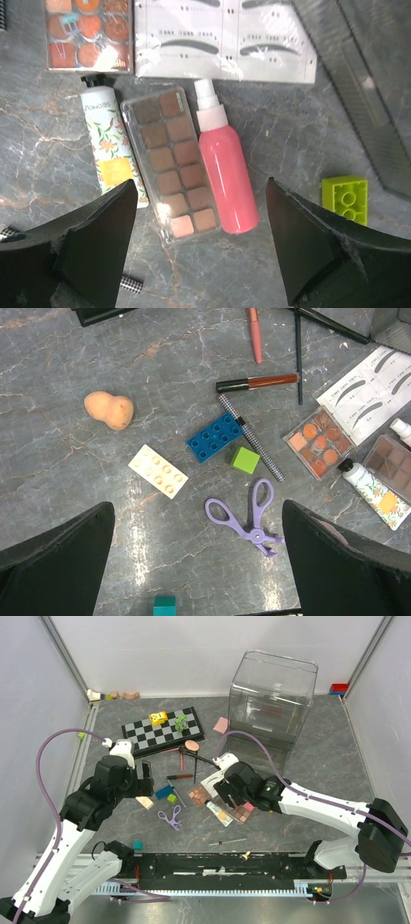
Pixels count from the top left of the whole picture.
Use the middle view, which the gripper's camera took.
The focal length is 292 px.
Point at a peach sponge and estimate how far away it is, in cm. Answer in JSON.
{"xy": [108, 409], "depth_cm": 31.4}
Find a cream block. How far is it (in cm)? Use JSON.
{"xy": [157, 472], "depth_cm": 33.4}
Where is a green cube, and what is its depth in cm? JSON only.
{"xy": [245, 459], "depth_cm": 33.5}
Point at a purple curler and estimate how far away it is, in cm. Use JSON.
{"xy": [256, 536], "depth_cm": 34.3}
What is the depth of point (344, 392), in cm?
36.9
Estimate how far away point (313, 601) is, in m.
0.11
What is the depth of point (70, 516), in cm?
34.2
